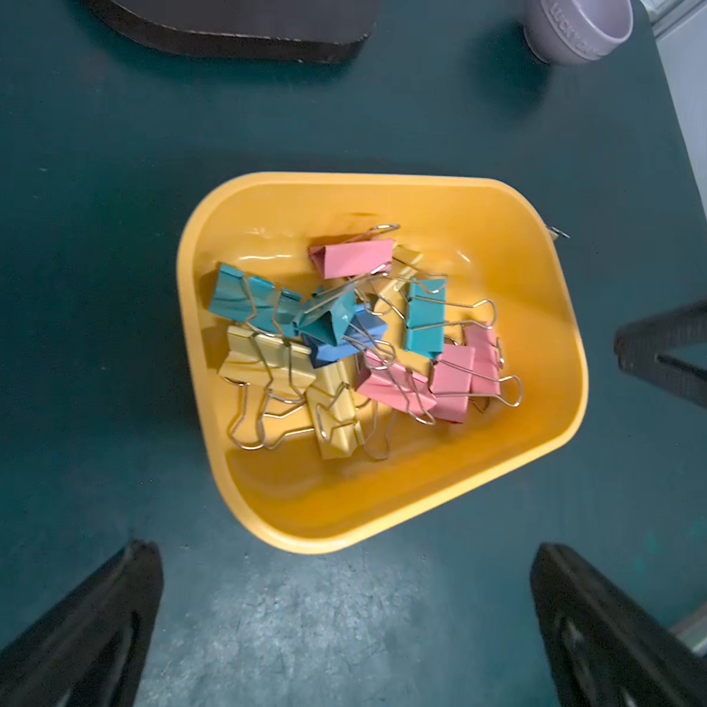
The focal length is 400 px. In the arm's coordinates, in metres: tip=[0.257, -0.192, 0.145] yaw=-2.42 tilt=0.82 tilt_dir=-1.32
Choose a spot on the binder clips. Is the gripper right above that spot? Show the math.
Binder clips: pixel (337, 343)
Where the gripper would land: (270, 520)
Offset right in the image ≈ 0.042 m
Offset up in the image ≈ 0.079 m
Image right, in the arm's axes = (cos(yaw), sin(yaw)) = (cos(-2.42), sin(-2.42)) = (-0.751, -0.661)
Image up, in the arm's axes = (-sin(yaw), cos(yaw)) = (0.661, -0.751)
Move = offset right · image right + offset up · image up = 0.042 · (-0.751, -0.661) + 0.079 · (0.661, -0.751) = (0.021, -0.087) m
New position = tip + move = (0.257, -0.192) + (0.021, -0.087) = (0.278, -0.279) m
Length of the move = √(0.021² + (-0.087)²) = 0.089 m
Lined up (within 0.02 m)? 0.089 ≥ 0.02, so no
